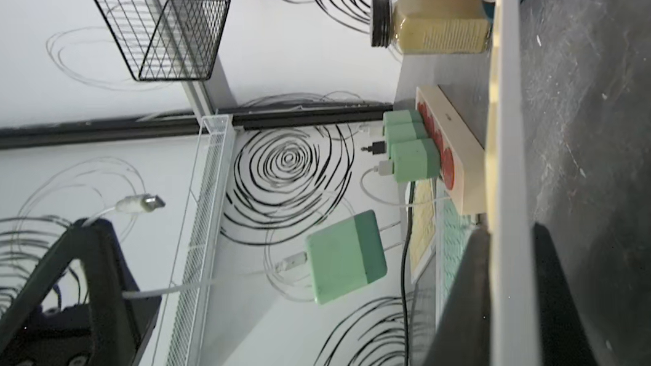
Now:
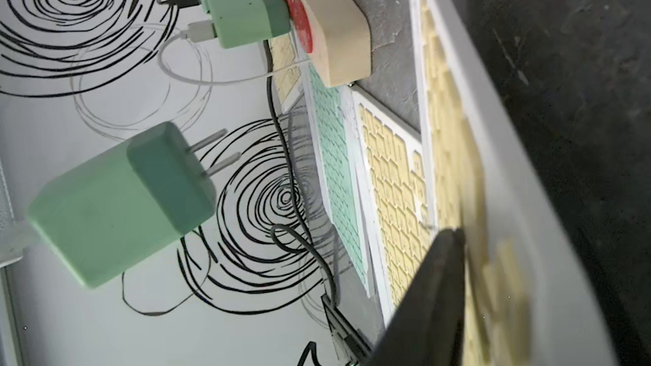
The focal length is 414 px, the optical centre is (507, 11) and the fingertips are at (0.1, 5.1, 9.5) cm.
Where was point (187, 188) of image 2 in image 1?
[376, 247]
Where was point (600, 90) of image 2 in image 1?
[619, 166]
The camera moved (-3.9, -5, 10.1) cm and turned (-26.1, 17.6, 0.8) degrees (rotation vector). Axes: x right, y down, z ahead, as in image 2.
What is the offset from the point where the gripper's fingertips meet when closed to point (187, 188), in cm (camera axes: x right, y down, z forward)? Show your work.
Same point in image 1: (376, 247)
Lens distortion: small, but non-square pixels can throw off triangulation
Estimated depth ≈ 22.0 cm
Right of the camera ≈ -17.1 cm
Down from the camera ≈ 8.8 cm
From the fingertips = (right, down, depth) - fingertips = (-17.1, 8.8, 22.0) - (0.1, 5.1, 9.5) = (-17.2, 3.7, 12.5) cm
If I closed now, would that point be between the fingertips? no
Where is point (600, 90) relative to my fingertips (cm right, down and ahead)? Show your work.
Same point in image 1: (619, 166)
Lens distortion: small, but non-square pixels can throw off triangulation
Estimated depth ≈ 11.9 cm
Right of the camera ≈ 2.7 cm
Down from the camera ≈ 2.1 cm
From the fingertips = (right, down, depth) - fingertips = (2.7, 2.1, 11.9) - (0.1, 5.1, 9.5) = (2.6, -3.0, 2.4) cm
If I closed now, would that point be between the fingertips? no
